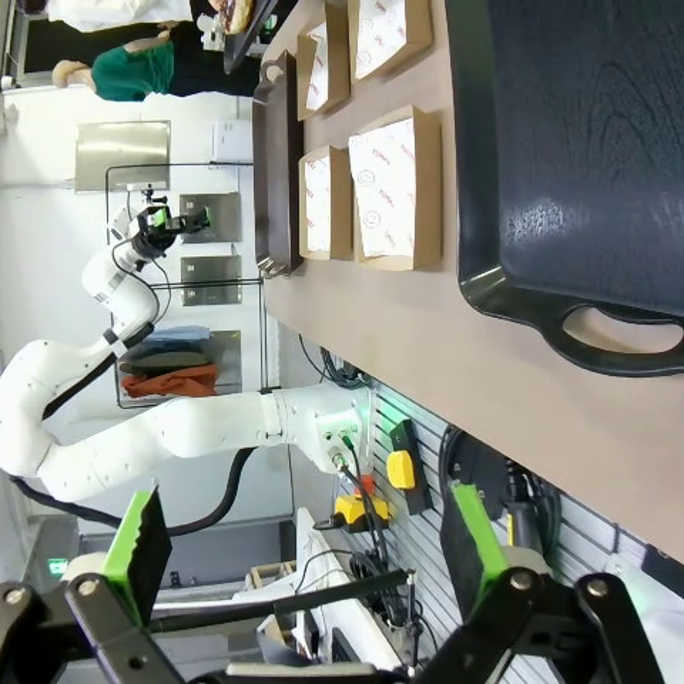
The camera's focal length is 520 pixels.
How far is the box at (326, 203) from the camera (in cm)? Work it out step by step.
True size ≈ 14.4 cm
Edge pixels: (326, 147), (326, 258)
Apparent size = 258 - 147 = 111 px
Depth = focal length · true size / apparent size = 520 · 14.4 / 111 = 67.5 cm
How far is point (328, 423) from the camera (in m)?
0.989
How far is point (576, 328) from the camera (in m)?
0.276
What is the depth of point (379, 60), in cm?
45.0
